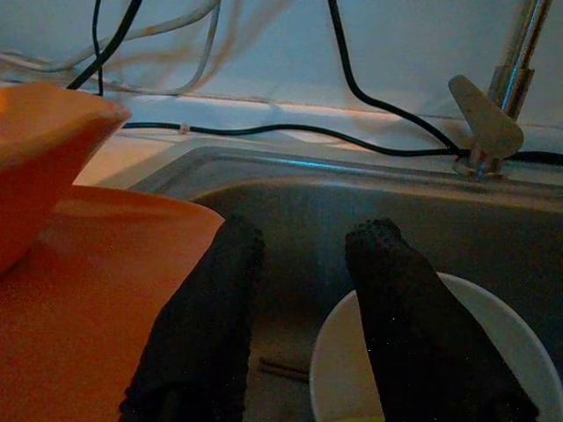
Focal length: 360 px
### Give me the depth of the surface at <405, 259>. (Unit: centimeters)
7.6 cm

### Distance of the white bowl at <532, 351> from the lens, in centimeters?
23.6 cm

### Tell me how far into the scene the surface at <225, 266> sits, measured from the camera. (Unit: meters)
0.072 m

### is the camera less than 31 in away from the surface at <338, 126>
yep

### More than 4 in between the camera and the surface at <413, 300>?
nope

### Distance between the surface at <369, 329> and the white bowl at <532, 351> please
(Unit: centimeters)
22.4 cm

